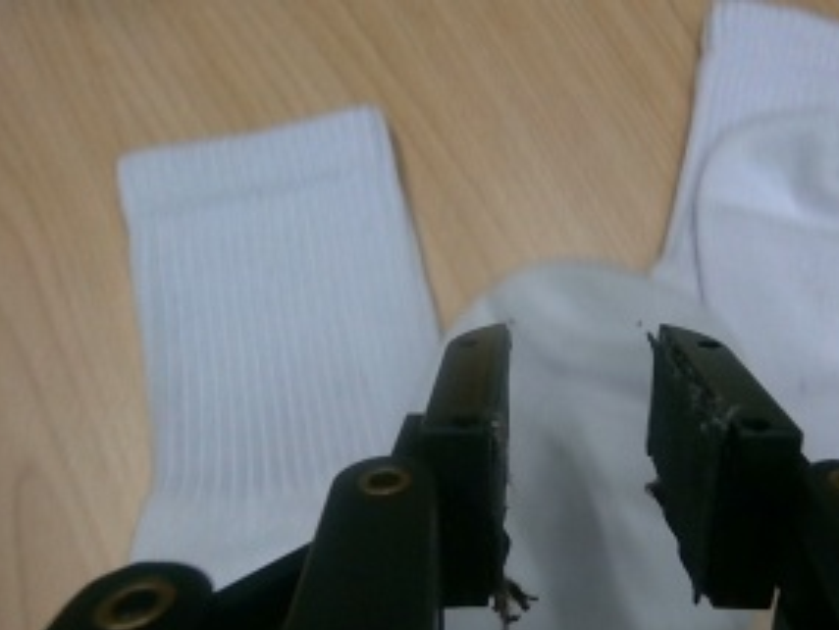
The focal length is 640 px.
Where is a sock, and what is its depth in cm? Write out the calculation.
Pixel: (287, 313)
Endpoints: (144, 352), (433, 342)
Size in the image = sqrt((433 - 144)**2 + (352 - 342)**2) = 289 px
Actual size ~ 7.0 cm
Distance from the camera = focal length * actual size / size in the image = 640 * 7.0 / 289 = 15.5 cm
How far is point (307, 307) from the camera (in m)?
0.16
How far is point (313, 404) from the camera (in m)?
0.15
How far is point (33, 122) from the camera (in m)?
0.18
